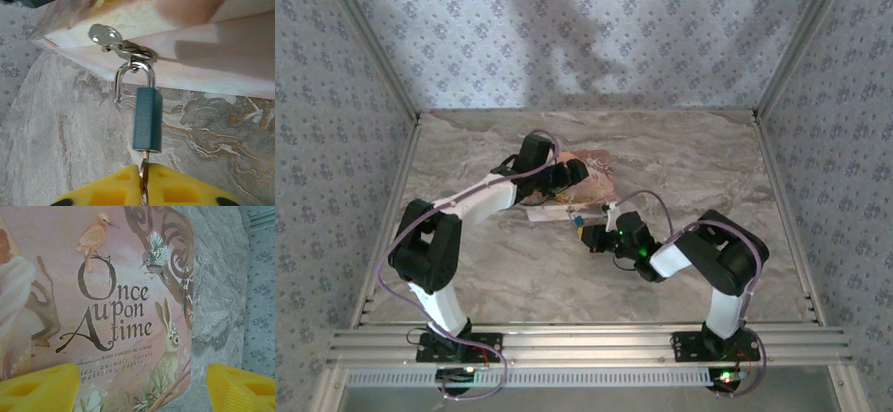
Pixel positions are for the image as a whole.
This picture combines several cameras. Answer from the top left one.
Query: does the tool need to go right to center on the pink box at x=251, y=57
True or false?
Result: true
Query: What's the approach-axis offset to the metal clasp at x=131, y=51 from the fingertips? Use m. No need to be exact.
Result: about 0.03 meters
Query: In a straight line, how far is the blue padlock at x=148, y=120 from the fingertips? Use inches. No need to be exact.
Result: about 1 inch
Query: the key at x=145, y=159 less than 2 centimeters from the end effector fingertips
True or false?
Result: true
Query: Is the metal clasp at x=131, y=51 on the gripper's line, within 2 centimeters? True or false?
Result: false
